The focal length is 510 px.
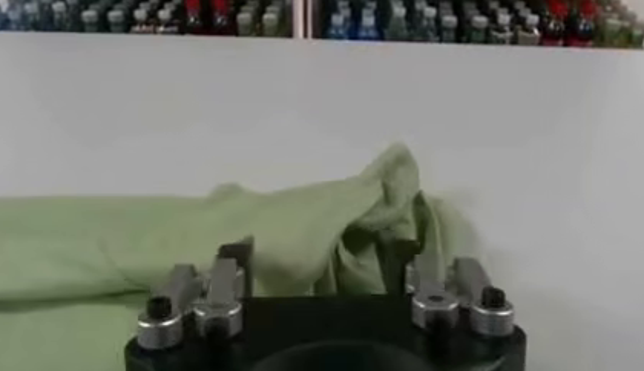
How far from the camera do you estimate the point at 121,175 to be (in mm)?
349

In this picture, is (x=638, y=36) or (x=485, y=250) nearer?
(x=485, y=250)

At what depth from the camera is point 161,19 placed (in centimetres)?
136.0

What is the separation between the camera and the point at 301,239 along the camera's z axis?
10.75 inches

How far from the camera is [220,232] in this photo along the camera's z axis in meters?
0.29

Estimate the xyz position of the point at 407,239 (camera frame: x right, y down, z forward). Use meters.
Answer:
(0.047, 0.030, 0.282)

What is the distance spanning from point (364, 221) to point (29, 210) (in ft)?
0.67

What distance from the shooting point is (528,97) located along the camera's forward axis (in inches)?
17.87

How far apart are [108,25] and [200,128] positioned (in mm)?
1216

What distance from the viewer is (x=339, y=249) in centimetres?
26.5

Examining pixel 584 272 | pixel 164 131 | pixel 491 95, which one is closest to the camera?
pixel 584 272

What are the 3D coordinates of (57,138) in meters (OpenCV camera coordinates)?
(-0.203, -0.036, 0.389)

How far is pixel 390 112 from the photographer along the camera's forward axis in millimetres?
428

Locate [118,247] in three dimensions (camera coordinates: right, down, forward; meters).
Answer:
(-0.113, 0.034, 0.284)

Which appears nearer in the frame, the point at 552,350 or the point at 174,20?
the point at 552,350

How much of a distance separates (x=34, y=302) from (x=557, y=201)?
0.31m

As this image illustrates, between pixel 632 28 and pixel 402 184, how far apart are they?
1344mm

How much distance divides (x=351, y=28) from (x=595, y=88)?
3.267 ft

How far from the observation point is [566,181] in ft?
1.15

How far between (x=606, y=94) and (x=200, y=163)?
14.51 inches

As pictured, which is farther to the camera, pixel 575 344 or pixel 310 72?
pixel 310 72

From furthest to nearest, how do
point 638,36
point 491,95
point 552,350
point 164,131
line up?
point 638,36 > point 491,95 > point 164,131 > point 552,350

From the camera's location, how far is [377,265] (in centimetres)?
27.2
